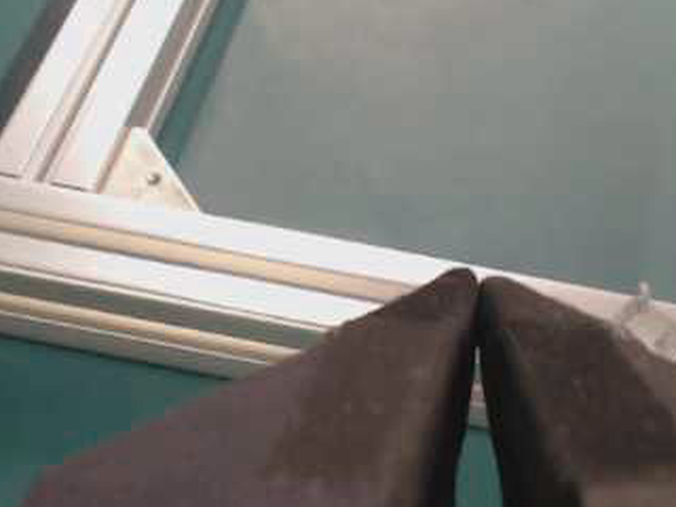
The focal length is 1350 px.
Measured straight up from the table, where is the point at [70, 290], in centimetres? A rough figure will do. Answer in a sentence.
The point at [70, 290] is 2 cm above the table.
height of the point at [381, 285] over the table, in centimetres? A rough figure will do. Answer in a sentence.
The point at [381, 285] is 2 cm above the table.
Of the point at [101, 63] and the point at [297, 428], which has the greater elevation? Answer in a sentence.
Of the point at [101, 63] and the point at [297, 428], the point at [297, 428] is higher.
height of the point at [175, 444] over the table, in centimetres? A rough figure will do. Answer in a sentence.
Measured up from the table, the point at [175, 444] is at 23 cm.
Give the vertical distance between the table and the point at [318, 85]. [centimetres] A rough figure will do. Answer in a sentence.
Measured up from the table, the point at [318, 85] is at 0 cm.
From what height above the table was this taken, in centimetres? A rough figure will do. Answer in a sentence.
The camera is 30 cm above the table.
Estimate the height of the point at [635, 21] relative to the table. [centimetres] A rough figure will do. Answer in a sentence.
Measured up from the table, the point at [635, 21] is at 0 cm.
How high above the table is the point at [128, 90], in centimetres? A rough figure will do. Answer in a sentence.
Relative to the table, the height of the point at [128, 90] is 2 cm.
